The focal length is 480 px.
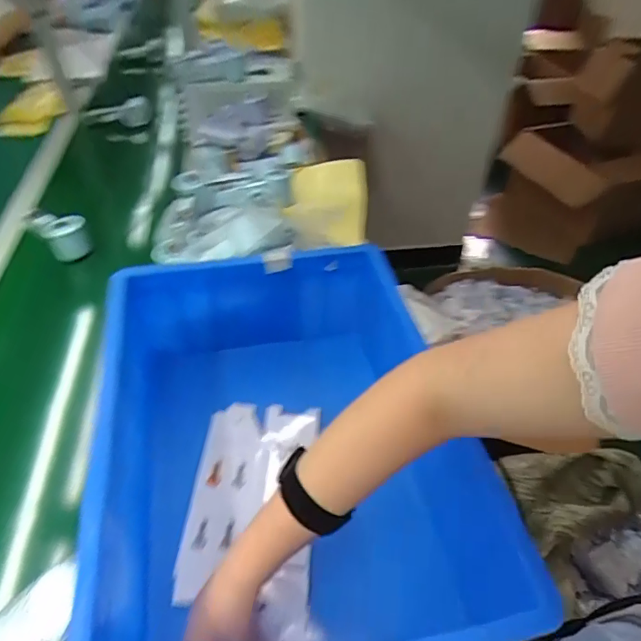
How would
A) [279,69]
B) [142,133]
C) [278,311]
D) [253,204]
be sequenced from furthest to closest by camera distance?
[142,133] → [279,69] → [253,204] → [278,311]

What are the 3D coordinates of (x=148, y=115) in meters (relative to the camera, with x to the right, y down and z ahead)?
(-0.464, -0.554, 1.292)

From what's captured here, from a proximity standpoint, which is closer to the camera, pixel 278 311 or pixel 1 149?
pixel 278 311

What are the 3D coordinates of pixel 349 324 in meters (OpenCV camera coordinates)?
(0.046, 0.006, 0.753)

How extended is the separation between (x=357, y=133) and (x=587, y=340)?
1332 mm

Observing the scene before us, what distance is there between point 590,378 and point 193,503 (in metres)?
0.46

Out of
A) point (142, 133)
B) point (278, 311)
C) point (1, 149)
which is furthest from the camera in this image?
point (1, 149)

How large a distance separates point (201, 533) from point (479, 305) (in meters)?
1.04

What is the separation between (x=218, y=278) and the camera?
0.63 metres

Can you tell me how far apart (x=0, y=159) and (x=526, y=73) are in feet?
6.83

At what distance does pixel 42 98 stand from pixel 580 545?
147.7 centimetres

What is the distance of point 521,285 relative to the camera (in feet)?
4.65

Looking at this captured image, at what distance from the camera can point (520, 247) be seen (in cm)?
217.9

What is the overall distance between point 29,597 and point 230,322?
37.6cm

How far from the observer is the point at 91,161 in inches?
52.76

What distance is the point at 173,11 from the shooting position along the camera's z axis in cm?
163.2

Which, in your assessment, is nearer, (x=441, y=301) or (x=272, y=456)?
(x=272, y=456)

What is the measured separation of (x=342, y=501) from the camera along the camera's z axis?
35.5cm

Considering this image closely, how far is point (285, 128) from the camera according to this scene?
42.68 inches

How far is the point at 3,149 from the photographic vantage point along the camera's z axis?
5.303 feet

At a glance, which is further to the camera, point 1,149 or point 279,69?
point 1,149

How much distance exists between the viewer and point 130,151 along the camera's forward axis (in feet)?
4.45

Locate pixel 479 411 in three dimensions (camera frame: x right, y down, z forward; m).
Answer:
(0.101, 0.058, 0.304)
